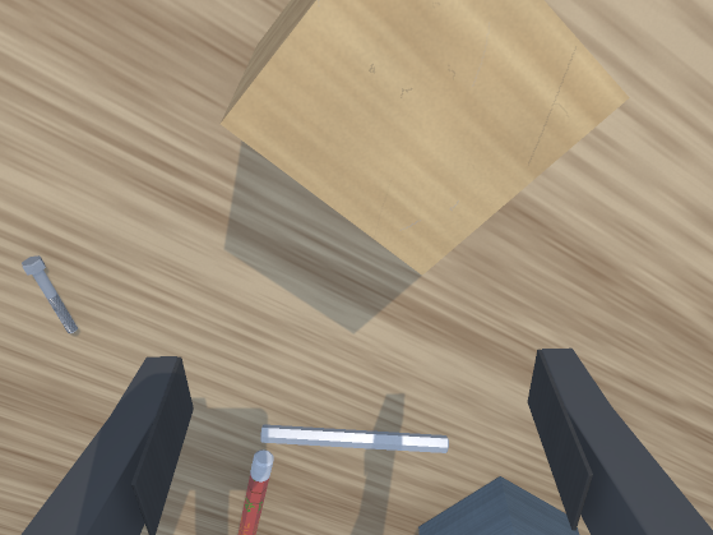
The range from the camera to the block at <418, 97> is 11.7 centimetres.
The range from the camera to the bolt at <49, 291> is 21.1 centimetres.
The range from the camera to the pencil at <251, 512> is 28.6 centimetres.
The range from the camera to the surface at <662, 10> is 16.2 centimetres.
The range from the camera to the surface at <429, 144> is 12.2 centimetres.
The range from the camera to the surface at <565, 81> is 11.5 centimetres.
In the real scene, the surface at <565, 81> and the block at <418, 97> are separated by 2.9 centimetres, point to point.
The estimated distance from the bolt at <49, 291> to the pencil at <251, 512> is 14.6 centimetres.
